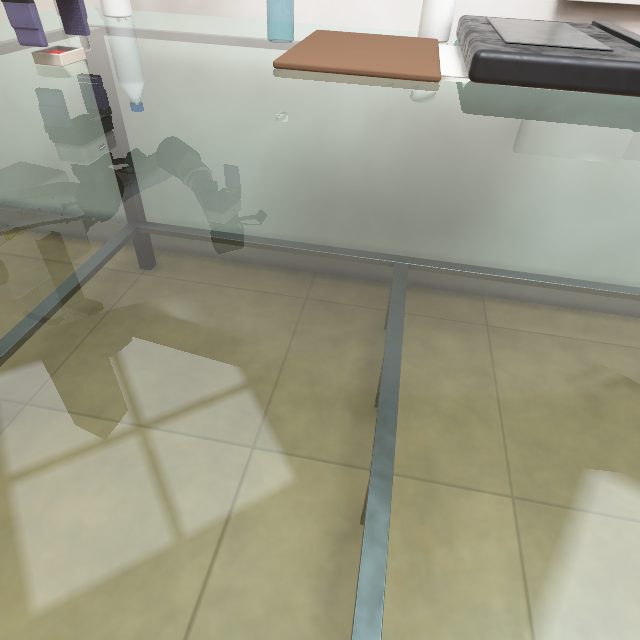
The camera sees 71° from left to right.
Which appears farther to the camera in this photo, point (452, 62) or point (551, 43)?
point (452, 62)

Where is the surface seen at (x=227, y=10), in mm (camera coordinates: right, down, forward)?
(-249, -834, 1205)

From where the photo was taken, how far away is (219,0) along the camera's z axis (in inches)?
47.01

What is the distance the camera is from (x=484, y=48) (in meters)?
0.659

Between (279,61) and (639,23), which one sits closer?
(279,61)

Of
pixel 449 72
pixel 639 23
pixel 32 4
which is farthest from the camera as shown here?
pixel 639 23

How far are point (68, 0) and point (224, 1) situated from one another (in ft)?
2.138

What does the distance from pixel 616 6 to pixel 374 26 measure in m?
0.567

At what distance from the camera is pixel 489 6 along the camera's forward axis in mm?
1096

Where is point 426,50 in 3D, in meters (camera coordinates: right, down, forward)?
(0.194, -0.490, 0.813)

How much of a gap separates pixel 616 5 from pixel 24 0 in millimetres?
1221

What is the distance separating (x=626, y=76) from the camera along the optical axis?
63.4 cm

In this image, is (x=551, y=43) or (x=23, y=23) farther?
(x=551, y=43)

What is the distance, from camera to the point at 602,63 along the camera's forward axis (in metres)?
0.632

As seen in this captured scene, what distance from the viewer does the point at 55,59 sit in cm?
65.1

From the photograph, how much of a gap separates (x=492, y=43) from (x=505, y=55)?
2.70 inches

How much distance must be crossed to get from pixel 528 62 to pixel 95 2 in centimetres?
122.5

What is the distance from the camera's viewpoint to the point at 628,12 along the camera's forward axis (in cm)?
105.4

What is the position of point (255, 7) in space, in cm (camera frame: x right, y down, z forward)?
(-17.1, -83.0, 118.9)

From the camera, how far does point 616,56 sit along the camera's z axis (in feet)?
2.140

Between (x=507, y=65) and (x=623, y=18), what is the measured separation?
27.48 inches

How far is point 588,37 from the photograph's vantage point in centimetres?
76.3

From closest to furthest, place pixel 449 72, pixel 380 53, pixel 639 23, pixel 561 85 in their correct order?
pixel 561 85 → pixel 449 72 → pixel 380 53 → pixel 639 23
